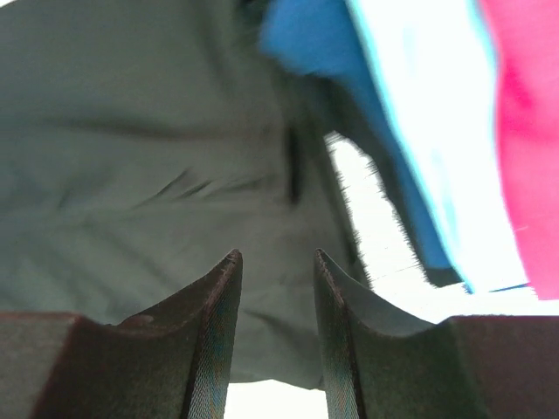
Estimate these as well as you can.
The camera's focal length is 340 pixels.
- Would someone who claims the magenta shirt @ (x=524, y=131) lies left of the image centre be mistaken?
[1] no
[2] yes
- 2
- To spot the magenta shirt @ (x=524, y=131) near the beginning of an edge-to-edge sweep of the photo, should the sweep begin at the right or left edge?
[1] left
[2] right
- 2
